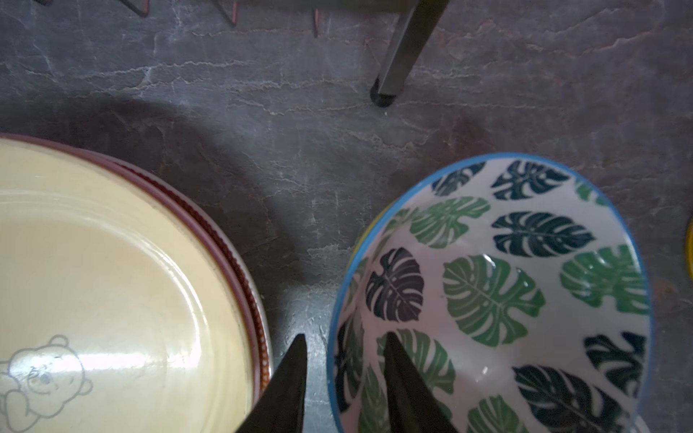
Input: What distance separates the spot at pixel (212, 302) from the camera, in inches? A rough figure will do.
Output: 4
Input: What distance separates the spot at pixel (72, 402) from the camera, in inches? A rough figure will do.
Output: 5
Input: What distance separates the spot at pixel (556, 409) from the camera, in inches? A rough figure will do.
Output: 4
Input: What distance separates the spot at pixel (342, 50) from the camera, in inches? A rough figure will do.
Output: 6
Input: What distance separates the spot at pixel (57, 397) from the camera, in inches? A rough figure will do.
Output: 5
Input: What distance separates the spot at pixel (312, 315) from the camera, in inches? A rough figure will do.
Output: 6
